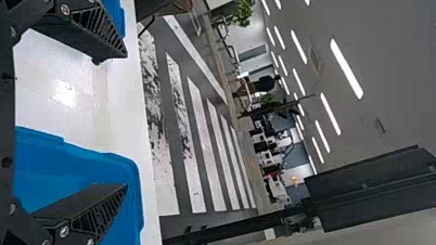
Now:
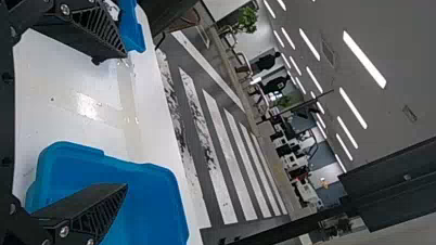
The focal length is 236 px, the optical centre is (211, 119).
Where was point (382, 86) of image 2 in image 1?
[359, 97]
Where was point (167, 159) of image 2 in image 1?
[133, 148]
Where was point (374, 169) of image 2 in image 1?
[337, 176]
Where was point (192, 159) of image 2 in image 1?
[168, 147]
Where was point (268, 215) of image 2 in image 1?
[237, 207]
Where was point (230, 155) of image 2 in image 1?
[207, 146]
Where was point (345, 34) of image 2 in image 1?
[333, 42]
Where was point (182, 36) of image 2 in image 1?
[174, 20]
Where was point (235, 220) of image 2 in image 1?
[204, 210]
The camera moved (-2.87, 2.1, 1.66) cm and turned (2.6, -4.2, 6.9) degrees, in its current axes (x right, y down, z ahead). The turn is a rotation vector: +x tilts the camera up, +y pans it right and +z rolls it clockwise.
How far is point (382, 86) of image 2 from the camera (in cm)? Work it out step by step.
Same point in image 1: (359, 97)
Lens distortion: small
Without the rotation = (359, 97) rotated by (-2.6, 4.2, -6.9) degrees = (380, 87)
Parallax in x = 380 - 382 = -2 px, too small to triangulate
Depth ~ 394.5 cm
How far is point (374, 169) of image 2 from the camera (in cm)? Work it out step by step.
Same point in image 1: (337, 176)
Lens distortion: small
Without the rotation = (337, 176) rotated by (-2.6, 4.2, -6.9) degrees = (369, 173)
Parallax in x = 369 - 374 = -5 px, too small to triangulate
Depth ~ 139.4 cm
